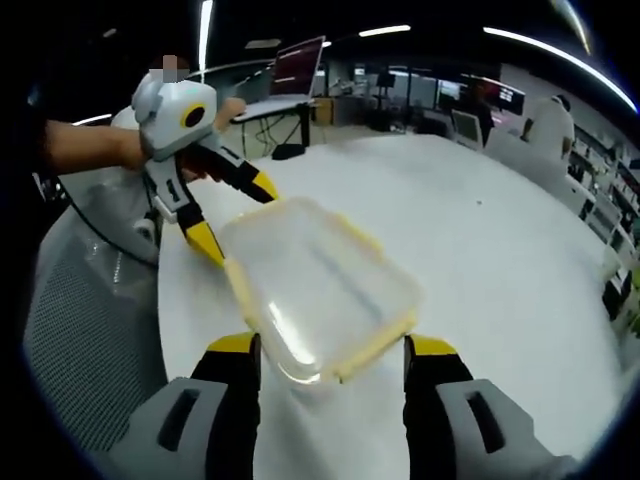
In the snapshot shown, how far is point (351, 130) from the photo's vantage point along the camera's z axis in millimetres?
4021

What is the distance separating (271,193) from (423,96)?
4.749 meters

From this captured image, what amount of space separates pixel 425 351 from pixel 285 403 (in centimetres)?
12.3

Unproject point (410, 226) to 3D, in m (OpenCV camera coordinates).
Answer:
(0.123, -0.024, 0.302)

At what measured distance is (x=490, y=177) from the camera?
502mm

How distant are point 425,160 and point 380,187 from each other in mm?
274

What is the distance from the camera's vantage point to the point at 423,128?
3.672 meters

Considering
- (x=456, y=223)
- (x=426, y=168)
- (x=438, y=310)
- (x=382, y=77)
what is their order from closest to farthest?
(x=438, y=310), (x=456, y=223), (x=426, y=168), (x=382, y=77)

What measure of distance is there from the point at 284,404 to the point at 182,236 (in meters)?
0.302

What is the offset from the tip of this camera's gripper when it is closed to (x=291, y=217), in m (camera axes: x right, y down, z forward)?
(-0.050, -0.082, 0.090)

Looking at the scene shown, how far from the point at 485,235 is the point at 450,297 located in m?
0.167

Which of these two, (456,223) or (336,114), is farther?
(336,114)

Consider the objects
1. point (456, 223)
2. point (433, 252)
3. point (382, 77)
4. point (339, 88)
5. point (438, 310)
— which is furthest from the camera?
point (339, 88)

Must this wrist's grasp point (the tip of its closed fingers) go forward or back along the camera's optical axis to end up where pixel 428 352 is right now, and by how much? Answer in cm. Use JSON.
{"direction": "back", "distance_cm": 4.7}

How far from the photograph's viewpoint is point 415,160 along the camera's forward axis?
54.0 cm

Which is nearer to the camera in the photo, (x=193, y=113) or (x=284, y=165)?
(x=193, y=113)

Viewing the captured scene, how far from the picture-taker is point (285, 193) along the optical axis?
384 mm

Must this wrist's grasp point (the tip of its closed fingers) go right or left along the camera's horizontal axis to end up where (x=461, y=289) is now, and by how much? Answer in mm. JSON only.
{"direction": "right", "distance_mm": 146}

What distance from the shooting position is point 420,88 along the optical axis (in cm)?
324.0

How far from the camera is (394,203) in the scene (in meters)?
0.352

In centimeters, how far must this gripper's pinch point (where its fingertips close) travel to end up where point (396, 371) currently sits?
7.6

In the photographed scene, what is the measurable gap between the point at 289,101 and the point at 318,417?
0.790 meters

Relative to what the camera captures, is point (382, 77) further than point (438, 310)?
Yes

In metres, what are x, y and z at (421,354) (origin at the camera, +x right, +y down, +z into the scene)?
(0.042, 0.051, 0.080)

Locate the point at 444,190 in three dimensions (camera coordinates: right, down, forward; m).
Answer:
(0.251, -0.113, 0.401)

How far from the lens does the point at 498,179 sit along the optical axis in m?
0.501

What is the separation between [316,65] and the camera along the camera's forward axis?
0.485 m
